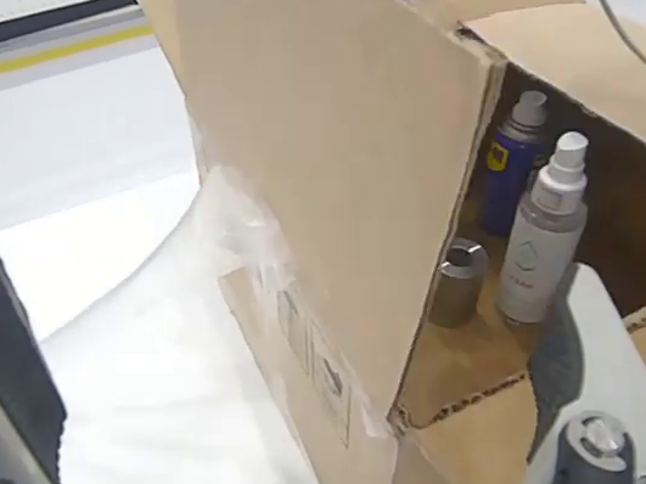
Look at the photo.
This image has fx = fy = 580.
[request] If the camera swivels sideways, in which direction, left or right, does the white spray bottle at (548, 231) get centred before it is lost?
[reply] Right
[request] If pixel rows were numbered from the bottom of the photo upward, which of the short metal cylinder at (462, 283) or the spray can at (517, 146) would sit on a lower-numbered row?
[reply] The short metal cylinder
